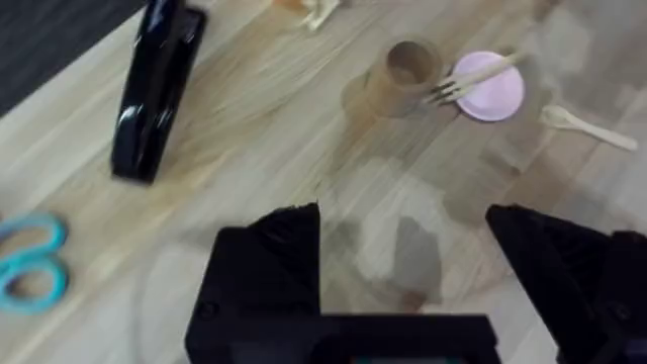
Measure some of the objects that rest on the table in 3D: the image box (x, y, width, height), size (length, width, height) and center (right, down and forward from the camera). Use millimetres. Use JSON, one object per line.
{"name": "brown paper cup", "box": [364, 35, 79, 82], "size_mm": [63, 56, 59], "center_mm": [75, -98, 362]}

